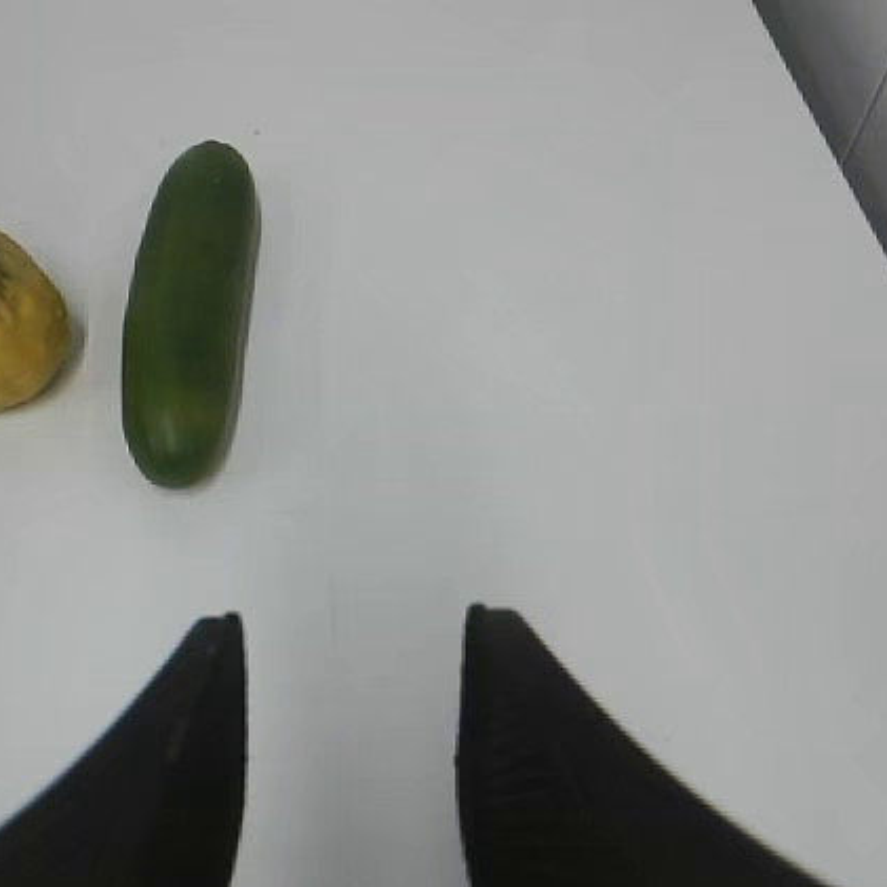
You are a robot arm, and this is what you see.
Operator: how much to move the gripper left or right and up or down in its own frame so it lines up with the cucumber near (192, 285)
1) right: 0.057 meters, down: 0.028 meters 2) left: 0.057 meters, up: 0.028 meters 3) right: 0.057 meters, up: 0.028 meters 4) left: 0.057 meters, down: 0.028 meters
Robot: 4
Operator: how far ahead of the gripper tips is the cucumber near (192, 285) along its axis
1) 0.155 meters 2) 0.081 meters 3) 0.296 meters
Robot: 3
